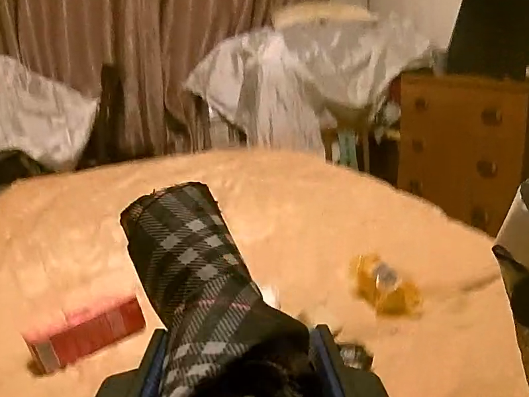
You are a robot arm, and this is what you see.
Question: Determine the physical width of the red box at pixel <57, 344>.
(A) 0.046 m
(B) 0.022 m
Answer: A

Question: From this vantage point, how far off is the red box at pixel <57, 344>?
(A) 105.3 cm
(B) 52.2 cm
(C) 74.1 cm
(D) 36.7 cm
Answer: D

